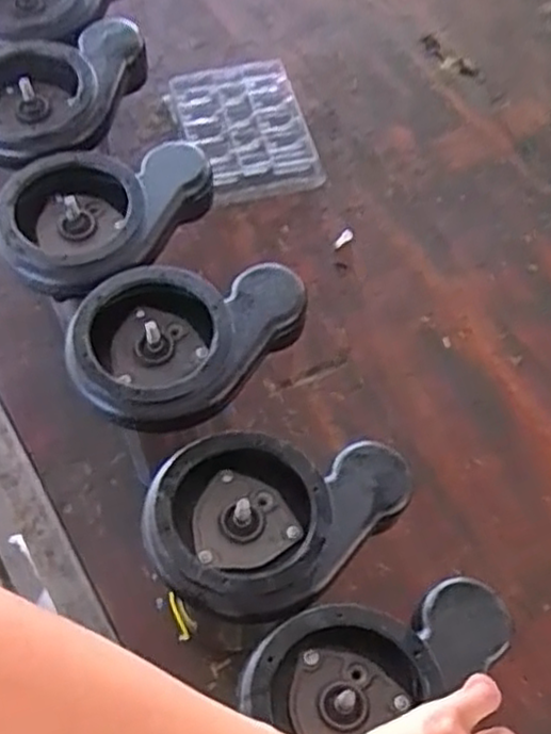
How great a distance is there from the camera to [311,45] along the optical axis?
1001mm

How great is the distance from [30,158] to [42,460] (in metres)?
0.26

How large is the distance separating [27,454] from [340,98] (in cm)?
55.6

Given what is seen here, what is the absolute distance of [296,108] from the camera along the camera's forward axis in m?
0.90

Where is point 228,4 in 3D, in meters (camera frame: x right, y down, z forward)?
(-0.061, -0.445, 1.051)

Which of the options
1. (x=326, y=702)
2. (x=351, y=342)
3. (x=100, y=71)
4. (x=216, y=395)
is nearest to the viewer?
(x=326, y=702)

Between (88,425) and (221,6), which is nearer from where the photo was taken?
(88,425)

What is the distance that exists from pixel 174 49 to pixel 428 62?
30.6cm

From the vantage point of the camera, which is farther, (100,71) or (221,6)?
(221,6)

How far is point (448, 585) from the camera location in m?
0.44

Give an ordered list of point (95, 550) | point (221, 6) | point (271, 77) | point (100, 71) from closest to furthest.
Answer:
point (95, 550), point (100, 71), point (271, 77), point (221, 6)

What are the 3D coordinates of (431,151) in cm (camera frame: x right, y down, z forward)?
(17.2, -23.2, 91.4)

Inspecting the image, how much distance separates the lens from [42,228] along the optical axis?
610 millimetres

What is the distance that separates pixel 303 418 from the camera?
0.72 meters

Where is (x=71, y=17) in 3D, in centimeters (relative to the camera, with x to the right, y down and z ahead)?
(-17.9, -29.7, 72.0)

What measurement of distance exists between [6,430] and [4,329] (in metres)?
0.12

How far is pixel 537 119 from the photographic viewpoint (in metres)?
0.95

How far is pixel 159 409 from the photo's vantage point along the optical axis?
50.9 centimetres

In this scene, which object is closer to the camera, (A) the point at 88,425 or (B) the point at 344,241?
(A) the point at 88,425

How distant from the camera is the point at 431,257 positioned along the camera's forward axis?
82.3cm

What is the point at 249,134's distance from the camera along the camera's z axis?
884mm

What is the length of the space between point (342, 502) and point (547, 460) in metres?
0.30

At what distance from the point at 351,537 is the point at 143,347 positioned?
0.670 ft
